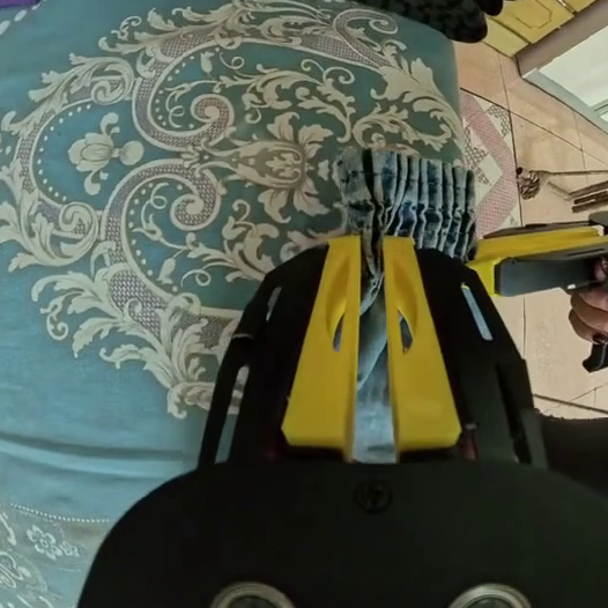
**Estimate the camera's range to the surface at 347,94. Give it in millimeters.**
Depth: 251 millimeters.

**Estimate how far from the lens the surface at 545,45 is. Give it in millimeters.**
About 876 millimeters from the camera.

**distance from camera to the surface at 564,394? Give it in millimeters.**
About 1178 millimeters from the camera.

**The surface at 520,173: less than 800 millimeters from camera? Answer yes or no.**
no

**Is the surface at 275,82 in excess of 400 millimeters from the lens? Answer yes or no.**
no

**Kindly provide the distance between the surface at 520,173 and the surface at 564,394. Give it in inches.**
Best guess: 41.5 inches.

